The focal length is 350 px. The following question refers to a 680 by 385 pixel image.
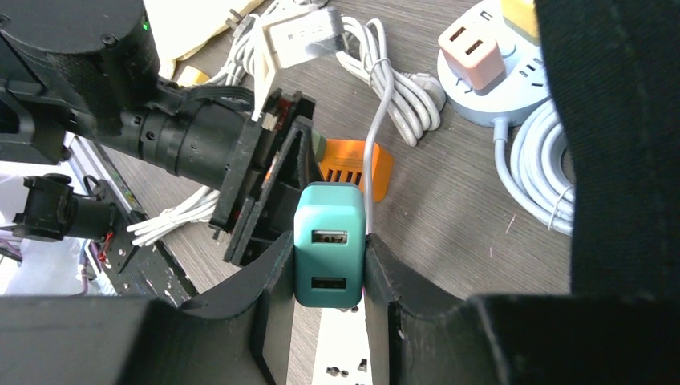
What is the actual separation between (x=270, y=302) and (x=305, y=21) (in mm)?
160

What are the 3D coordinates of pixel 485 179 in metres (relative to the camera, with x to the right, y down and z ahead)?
(0.123, -0.014, 0.284)

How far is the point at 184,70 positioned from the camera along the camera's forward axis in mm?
525

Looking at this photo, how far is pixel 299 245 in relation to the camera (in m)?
0.12

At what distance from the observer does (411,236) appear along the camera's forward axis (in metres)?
0.30

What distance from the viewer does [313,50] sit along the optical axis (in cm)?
19.3

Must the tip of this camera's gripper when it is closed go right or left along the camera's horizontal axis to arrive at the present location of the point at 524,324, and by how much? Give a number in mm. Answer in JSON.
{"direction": "right", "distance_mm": 21}

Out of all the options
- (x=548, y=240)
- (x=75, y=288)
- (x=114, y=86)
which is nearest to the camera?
(x=114, y=86)

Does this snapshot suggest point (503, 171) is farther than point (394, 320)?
Yes

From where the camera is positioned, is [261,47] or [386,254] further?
[261,47]

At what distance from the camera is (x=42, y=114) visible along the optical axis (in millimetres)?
197

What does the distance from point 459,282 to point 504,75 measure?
0.535 feet

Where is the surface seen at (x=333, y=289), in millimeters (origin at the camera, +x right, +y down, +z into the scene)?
(-1, 33, 124)

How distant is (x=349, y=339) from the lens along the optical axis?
0.26 metres

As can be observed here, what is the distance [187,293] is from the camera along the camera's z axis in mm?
441

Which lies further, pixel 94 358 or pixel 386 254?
pixel 386 254

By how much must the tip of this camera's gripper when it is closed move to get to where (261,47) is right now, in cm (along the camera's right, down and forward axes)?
(-3.7, -9.8, 3.7)

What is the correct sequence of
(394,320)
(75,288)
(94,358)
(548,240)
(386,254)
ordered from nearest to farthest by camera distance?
(94,358), (394,320), (386,254), (548,240), (75,288)

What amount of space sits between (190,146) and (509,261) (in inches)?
9.43

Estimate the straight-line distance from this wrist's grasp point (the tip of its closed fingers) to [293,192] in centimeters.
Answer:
6.7

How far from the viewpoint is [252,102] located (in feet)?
0.76

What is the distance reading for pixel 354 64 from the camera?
0.36 metres

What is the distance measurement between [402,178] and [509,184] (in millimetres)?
98

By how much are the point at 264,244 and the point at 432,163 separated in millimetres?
170

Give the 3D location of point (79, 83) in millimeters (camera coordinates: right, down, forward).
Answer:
(-123, -54, 165)

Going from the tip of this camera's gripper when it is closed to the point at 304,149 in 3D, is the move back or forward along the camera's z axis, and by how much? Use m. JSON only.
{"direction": "forward", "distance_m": 0.043}

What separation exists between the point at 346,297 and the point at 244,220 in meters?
0.10
